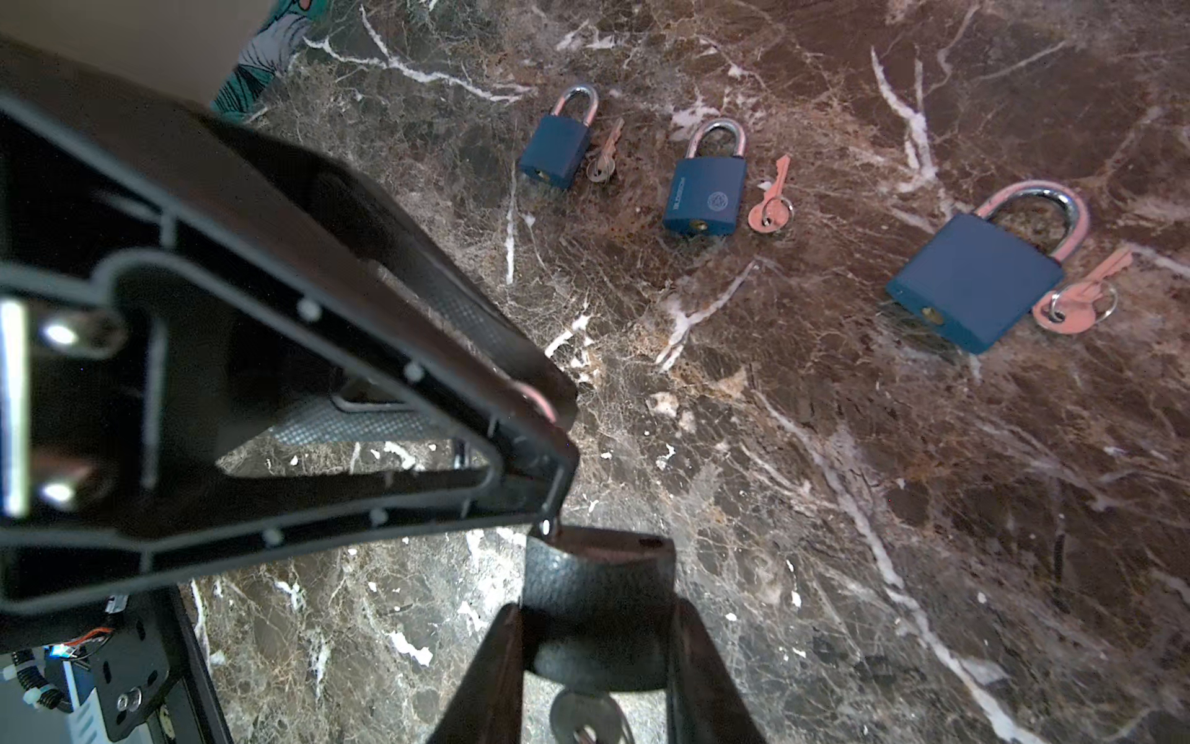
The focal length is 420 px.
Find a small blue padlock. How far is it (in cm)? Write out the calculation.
Pixel: (555, 150)
Edge pixels: (541, 180), (586, 83)
Apparent size = √((586 − 541)² + (180 − 83)²) = 107 px
Physical size ≈ 7.0 cm
Depth = focal length × physical size / apparent size = 420 × 7.0 / 107 = 27.5 cm
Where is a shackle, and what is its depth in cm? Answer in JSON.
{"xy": [1076, 215], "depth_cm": 17.1}
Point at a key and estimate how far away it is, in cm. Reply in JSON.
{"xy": [601, 168], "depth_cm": 25.7}
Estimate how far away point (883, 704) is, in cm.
16.7
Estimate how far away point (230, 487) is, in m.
0.069
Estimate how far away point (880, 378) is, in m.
0.189
